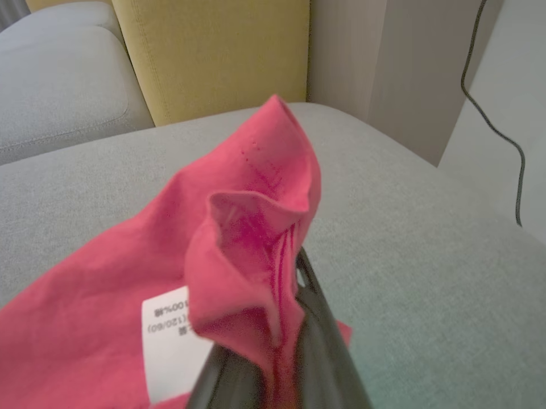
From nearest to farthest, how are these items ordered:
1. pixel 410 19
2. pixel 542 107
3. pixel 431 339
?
pixel 431 339, pixel 410 19, pixel 542 107

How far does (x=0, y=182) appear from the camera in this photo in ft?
1.027

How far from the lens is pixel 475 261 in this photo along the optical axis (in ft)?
0.684

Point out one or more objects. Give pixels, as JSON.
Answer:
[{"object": "white care label", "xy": [167, 334]}]

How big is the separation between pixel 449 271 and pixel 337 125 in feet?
0.844

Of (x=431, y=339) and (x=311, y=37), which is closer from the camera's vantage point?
(x=431, y=339)

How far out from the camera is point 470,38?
464 millimetres

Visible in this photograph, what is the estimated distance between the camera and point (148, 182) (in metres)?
0.286

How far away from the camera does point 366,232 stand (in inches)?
9.05

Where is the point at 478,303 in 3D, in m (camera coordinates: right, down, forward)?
(0.140, 0.067, 0.183)

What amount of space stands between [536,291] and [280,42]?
1.609 feet

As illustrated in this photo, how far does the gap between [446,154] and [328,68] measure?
31.1 centimetres

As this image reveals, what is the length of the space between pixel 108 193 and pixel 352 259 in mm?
233

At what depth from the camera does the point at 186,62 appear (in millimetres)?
464

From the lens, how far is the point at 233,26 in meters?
0.457

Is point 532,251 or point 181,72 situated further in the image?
point 181,72

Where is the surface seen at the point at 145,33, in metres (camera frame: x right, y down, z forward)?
(-0.192, -0.256, 0.439)

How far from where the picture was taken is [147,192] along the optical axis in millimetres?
272
